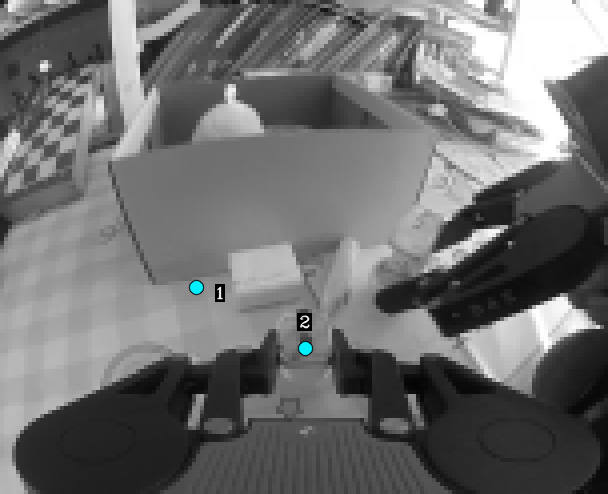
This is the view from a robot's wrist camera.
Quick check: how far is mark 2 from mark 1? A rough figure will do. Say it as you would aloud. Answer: One hundred thirty-six millimetres.
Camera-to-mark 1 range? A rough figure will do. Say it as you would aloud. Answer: Two hundred thirty-two millimetres.
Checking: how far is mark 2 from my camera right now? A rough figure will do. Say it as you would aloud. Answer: One hundred twenty-nine millimetres.
